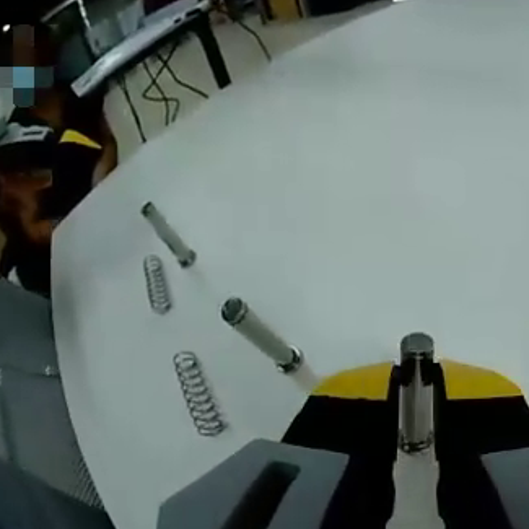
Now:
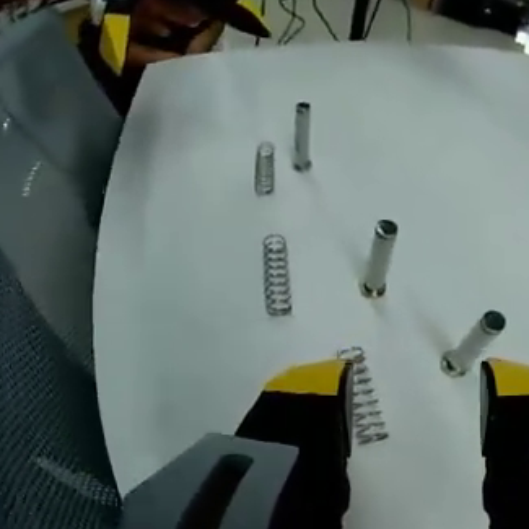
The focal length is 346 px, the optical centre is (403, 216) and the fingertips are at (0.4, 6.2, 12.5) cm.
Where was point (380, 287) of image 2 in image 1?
[291, 358]
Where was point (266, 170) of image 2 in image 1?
[156, 286]
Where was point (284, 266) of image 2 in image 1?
[200, 382]
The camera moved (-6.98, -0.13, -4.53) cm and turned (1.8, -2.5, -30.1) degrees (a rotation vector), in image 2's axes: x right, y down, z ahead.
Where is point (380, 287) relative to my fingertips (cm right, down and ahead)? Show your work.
Same point in image 1: (291, 358)
Lens distortion: too large to triangulate
Depth by eye ≈ 20.5 cm
Right of the camera = (x − centre x) × depth / focal length = (380 − 403) × 20.5 / 346 = -1.4 cm
Down from the camera = (y − centre y) × depth / focal length = (287 − 216) × 20.5 / 346 = 4.2 cm
Offset = (right, down, depth) − fingertips = (-1.4, 4.2, 20.5) − (0.4, 6.2, 12.5) = (-1.8, -2.0, 8.0) cm
Would closing now pinch that exact spot? no
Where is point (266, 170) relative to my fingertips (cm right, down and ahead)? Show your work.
Same point in image 1: (156, 286)
Lens distortion: too large to triangulate
Depth by eye ≈ 26.0 cm
Right of the camera ≈ -11.0 cm
Down from the camera ≈ -3.7 cm
Offset = (right, down, depth) − fingertips = (-11.0, -3.7, 26.0) − (0.4, 6.2, 12.5) = (-11.4, -9.9, 13.5) cm
Would closing now pinch that exact spot? no
